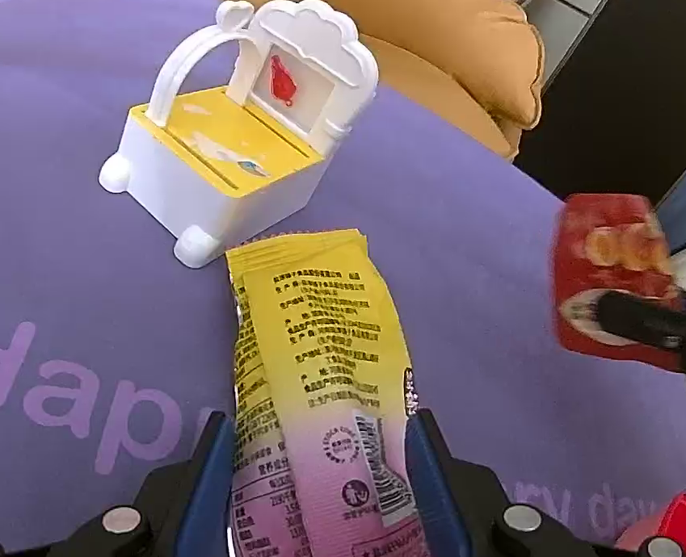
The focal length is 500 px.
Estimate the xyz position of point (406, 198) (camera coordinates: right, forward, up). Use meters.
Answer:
(0.034, 0.257, 0.042)

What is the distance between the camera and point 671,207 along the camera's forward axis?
548mm

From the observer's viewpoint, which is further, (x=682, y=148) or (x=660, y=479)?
(x=682, y=148)

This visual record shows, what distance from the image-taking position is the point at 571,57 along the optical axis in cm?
84.8

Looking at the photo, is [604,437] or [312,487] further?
[604,437]

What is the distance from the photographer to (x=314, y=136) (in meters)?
0.181

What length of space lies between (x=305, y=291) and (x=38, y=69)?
173 millimetres

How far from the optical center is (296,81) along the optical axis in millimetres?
171

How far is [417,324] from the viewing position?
193 mm

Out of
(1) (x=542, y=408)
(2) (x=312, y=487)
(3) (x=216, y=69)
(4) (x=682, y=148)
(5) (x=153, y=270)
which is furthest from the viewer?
(4) (x=682, y=148)

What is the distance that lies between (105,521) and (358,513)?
0.056m

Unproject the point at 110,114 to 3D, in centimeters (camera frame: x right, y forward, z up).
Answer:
(-9.8, 18.8, 7.2)

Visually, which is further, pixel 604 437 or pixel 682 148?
pixel 682 148

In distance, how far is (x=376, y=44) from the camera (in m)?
0.604

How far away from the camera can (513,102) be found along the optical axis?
0.554 metres

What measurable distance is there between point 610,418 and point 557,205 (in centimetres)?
21.0

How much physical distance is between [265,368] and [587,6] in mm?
2739

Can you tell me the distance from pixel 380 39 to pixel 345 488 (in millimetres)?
633

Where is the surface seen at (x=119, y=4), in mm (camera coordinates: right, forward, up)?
(-141, 263, 181)

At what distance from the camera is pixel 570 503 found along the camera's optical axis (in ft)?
0.551

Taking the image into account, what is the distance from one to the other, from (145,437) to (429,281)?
14.2 centimetres

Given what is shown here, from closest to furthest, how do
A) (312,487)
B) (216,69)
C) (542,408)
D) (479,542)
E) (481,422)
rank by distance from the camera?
1. (479,542)
2. (312,487)
3. (481,422)
4. (542,408)
5. (216,69)

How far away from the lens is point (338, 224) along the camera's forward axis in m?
0.212
